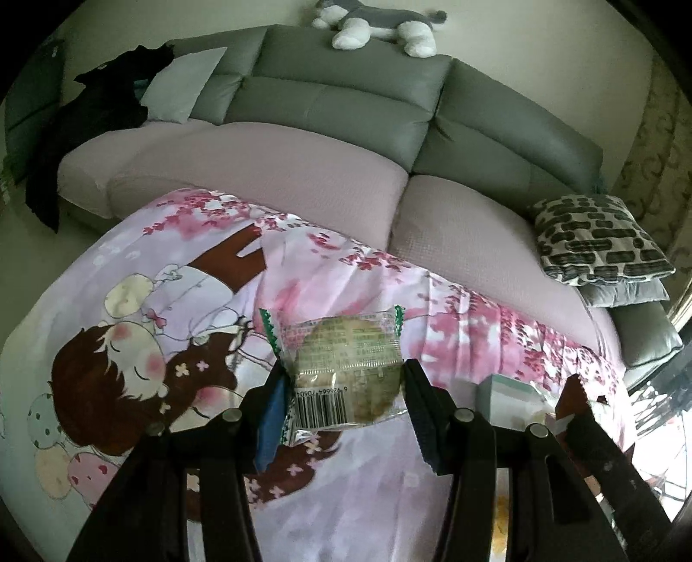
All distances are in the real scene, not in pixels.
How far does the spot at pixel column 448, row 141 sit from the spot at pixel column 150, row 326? 951mm
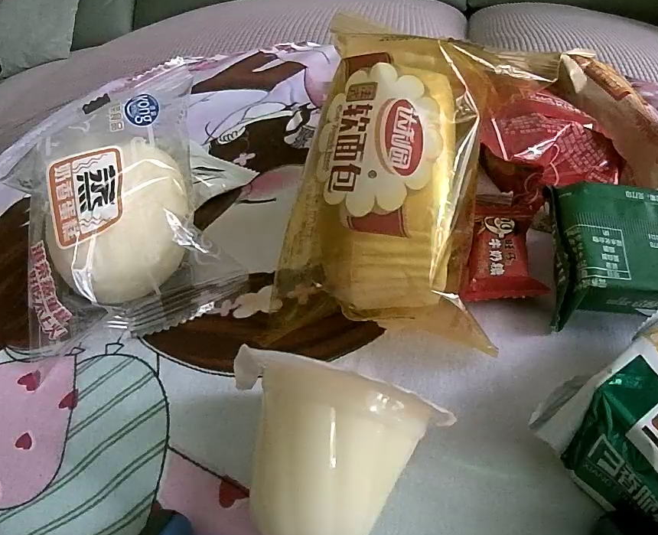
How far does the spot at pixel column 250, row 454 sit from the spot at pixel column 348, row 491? 37mm
